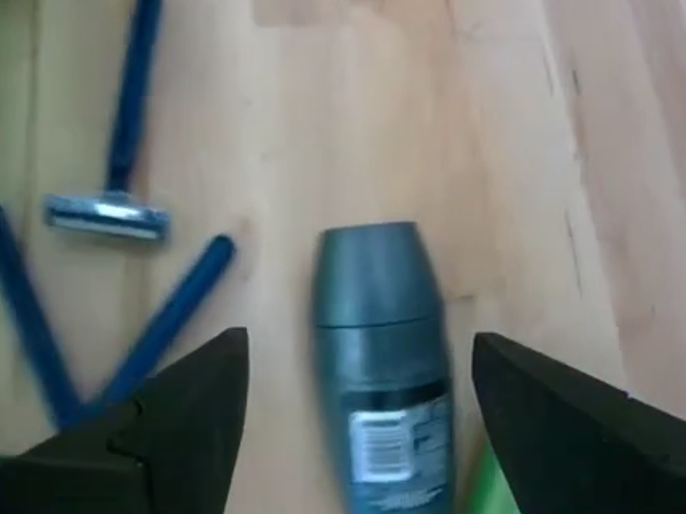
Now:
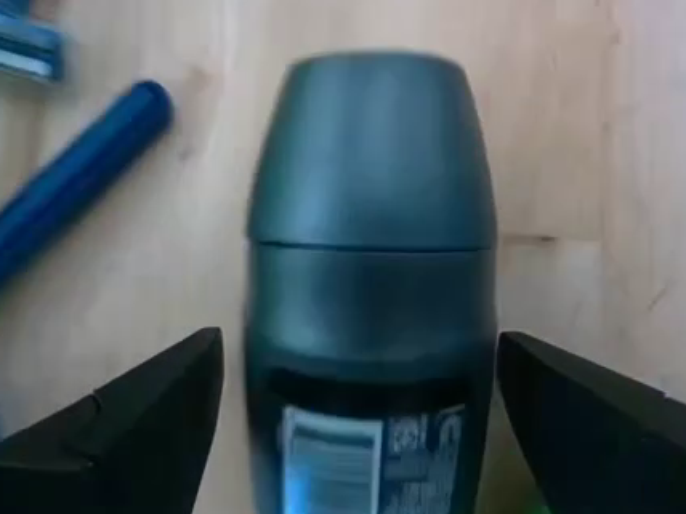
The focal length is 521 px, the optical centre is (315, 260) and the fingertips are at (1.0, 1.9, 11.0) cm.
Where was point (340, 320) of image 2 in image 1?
[374, 361]
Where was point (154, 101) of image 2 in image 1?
[228, 247]
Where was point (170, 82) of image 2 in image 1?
[231, 232]
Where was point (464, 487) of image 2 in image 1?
[451, 440]
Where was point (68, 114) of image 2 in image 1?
[165, 259]
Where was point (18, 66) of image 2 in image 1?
[138, 235]
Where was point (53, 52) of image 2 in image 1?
[160, 224]
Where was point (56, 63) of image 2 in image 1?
[162, 230]
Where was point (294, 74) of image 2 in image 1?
[326, 238]
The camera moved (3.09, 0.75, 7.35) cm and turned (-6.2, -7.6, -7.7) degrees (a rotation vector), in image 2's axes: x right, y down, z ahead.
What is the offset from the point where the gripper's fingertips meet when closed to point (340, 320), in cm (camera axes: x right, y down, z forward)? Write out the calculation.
In image 1: (374, 361)
Lens distortion: small
Without the rotation = (374, 361) rotated by (6.2, 7.6, 7.7) degrees = (433, 317)
Parallax in x = 433 − 340 = 93 px
Pixels from centre = 433 − 315 = 118 px
Depth = (focal length × move right − pixels from centre × move ahead) ÷ parallax = (521 × 3.09 − 118 × 7.35) ÷ 93 = (1609.89 − 867.3) ÷ 93 = 742.59 ÷ 93 = 8.0 cm
Right of the camera = (x − centre x) × depth ÷ focal length = (340 − 315) × 8.0 ÷ 521 = 0.4 cm
Down from the camera = (y − centre y) × depth ÷ focal length = (320 − 260) × 8.0 ÷ 521 = 0.9 cm
From the fingertips = (right, down, depth) − fingertips = (0.4, 0.9, 8.0) − (1.0, 1.9, 11.0) = (-0.6, -1.0, -3.0) cm
Between the fingers? no
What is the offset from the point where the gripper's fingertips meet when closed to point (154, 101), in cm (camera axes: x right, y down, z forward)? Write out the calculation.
In image 1: (228, 247)
Lens distortion: small
Without the rotation = (228, 247) rotated by (6.2, 7.6, 7.7) degrees = (304, 184)
Parallax in x = 304 − 154 = 150 px
Pixels from centre = 304 − 315 = -11 px
Depth = (focal length × move right − pixels from centre × move ahead) ÷ parallax = (521 × 3.09 − (-11) × 7.35) ÷ 150 = (1609.89 − (-80.85)) ÷ 150 = 1690.74 ÷ 150 = 11.3 cm
Right of the camera = (x − centre x) × depth ÷ focal length = (154 − 315) × 11.3 ÷ 521 = -3.5 cm
Down from the camera = (y − centre y) × depth ÷ focal length = (101 − 260) × 11.3 ÷ 521 = -3.4 cm
From the fingertips = (right, down, depth) − fingertips = (-3.5, -3.4, 11.3) − (1.0, 1.9, 11.0) = (-4.5, -5.3, 0.3) cm
Between the fingers? no
